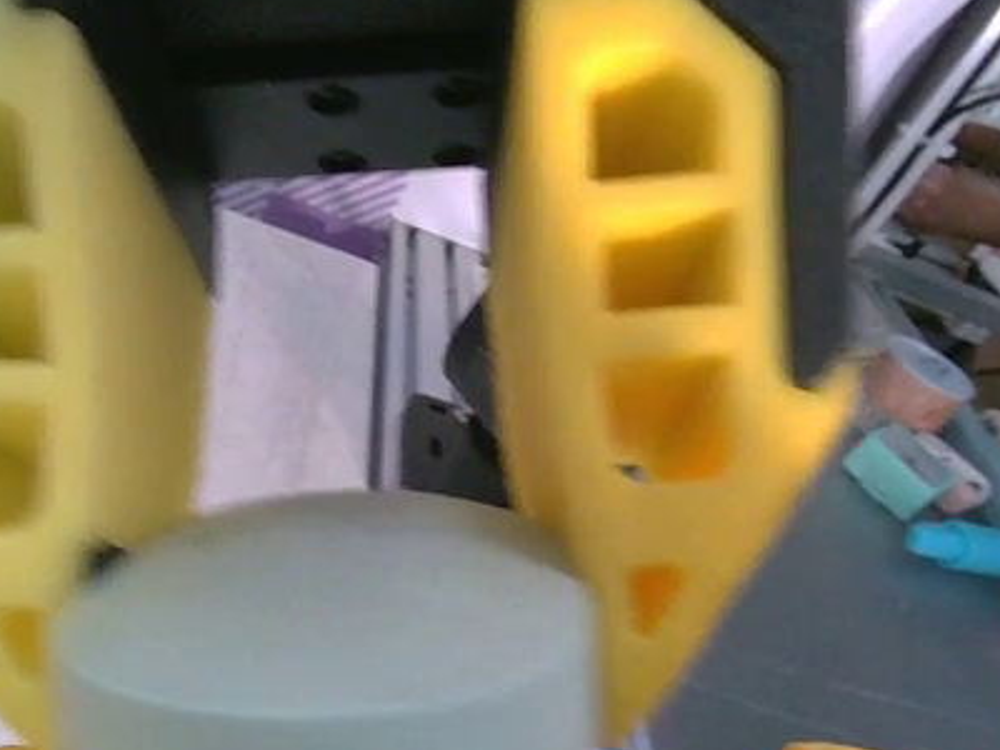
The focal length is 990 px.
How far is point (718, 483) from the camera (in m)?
0.078
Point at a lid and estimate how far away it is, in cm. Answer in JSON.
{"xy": [331, 666], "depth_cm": 6.0}
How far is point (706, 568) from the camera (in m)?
0.079
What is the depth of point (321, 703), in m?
0.056
